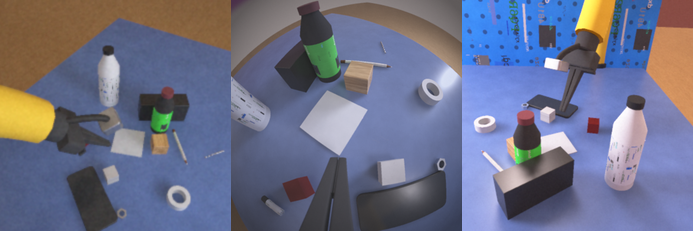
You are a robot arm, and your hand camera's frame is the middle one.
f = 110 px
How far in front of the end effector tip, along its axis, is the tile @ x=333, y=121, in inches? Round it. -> 3
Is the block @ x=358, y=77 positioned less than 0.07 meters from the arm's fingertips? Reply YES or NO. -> NO
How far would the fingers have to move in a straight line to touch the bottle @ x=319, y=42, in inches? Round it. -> 6
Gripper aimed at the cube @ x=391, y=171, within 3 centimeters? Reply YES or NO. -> NO
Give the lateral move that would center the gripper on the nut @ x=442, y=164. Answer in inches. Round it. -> right 6
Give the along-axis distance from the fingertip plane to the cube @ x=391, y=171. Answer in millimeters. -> 8
